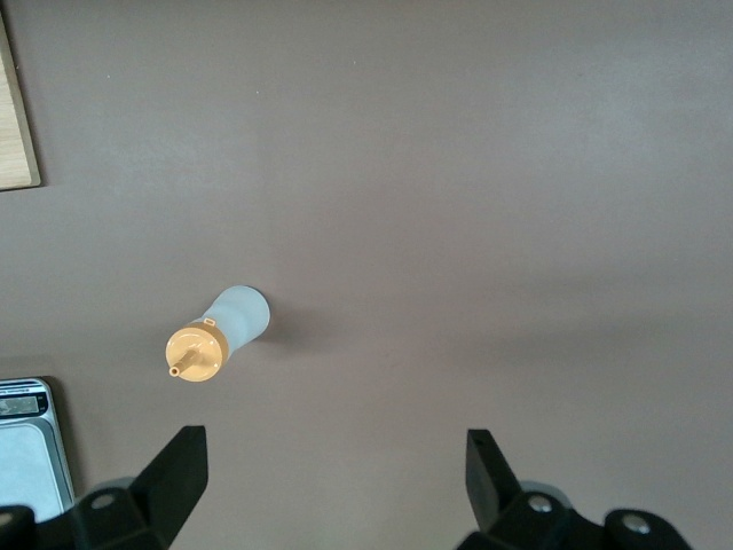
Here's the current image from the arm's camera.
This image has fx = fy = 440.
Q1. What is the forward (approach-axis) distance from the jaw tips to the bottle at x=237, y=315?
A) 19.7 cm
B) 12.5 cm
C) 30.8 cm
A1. C

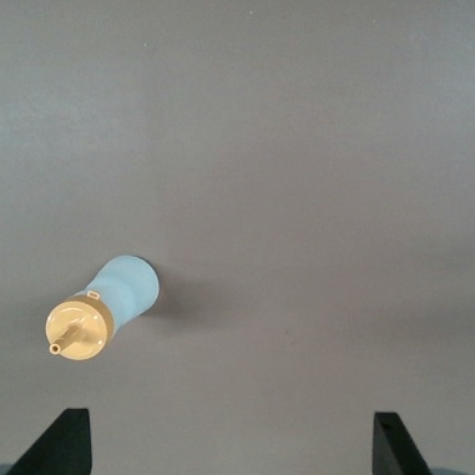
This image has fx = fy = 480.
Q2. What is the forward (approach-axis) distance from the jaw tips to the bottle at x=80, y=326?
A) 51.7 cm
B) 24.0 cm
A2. B

